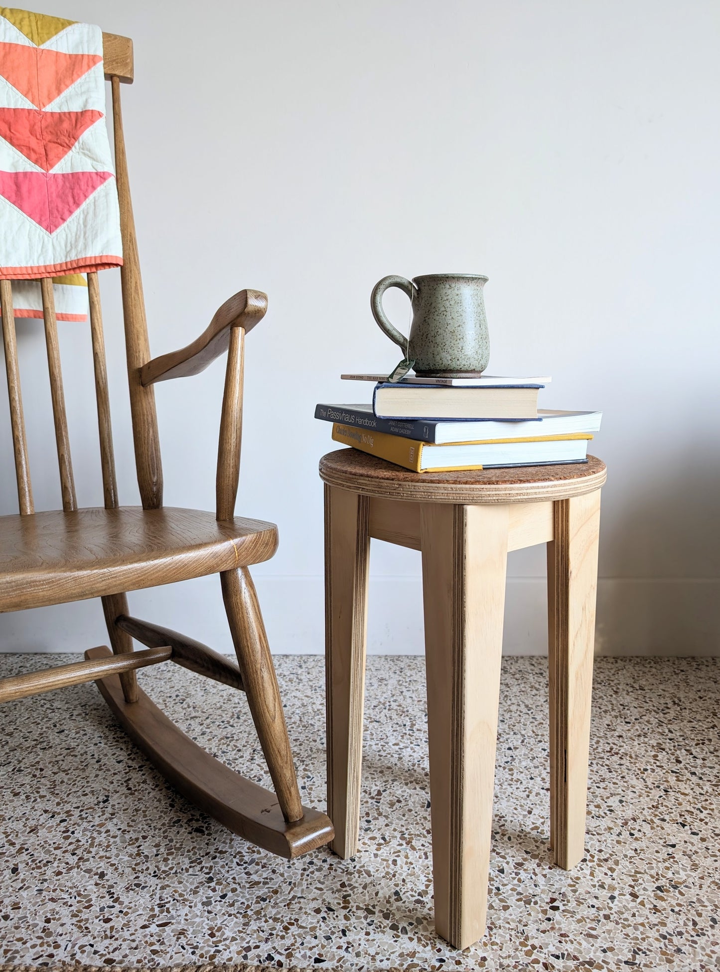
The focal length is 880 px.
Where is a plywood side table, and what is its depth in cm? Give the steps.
Pixel: (464, 647)
Endpoints: (460, 472), (467, 943)
Span in pixels = √((467 − 460)² + (943 − 472)²) = 471 px
True span ≈ 47.6 cm
Distance from the camera = focal length × true span ÷ span in pixels = 880 × 47.6 ÷ 471 = 88.9 cm
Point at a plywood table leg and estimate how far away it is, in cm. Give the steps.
Pixel: (464, 702)
Endpoints: (460, 947), (464, 507)
Span in pixels = √((464 − 460)² + (947 − 507)²) = 440 px
True span ≈ 43.1 cm
Distance from the camera = focal length × true span ÷ span in pixels = 880 × 43.1 ÷ 440 = 86.2 cm
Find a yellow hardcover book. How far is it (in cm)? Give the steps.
Pixel: (463, 451)
Endpoints: (332, 437), (585, 453)
Span in pixels = √((585 − 332)² + (453 − 437)²) = 254 px
True span ≈ 25.7 cm
Distance from the camera = focal length × true span ÷ span in pixels = 880 × 25.7 ÷ 254 = 89.0 cm
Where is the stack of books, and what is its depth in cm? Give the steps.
Pixel: (461, 423)
Endpoints: (315, 415), (597, 430)
Span in pixels = √((597 − 315)² + (430 − 415)²) = 282 px
True span ≈ 28.4 cm
Distance from the camera = focal length × true span ÷ span in pixels = 880 × 28.4 ÷ 282 = 88.6 cm
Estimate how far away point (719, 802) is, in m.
1.147
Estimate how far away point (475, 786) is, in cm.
87.2
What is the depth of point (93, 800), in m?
1.163
